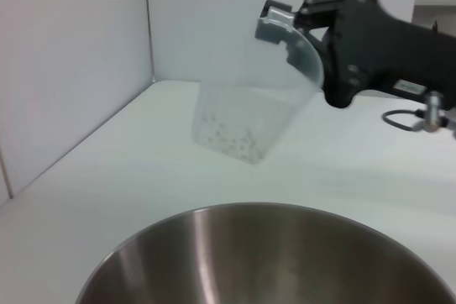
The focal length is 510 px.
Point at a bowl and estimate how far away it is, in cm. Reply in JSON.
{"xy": [262, 252], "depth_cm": 40.4}
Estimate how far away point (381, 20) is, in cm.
38.9
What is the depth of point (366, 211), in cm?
53.0
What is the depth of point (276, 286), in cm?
40.4
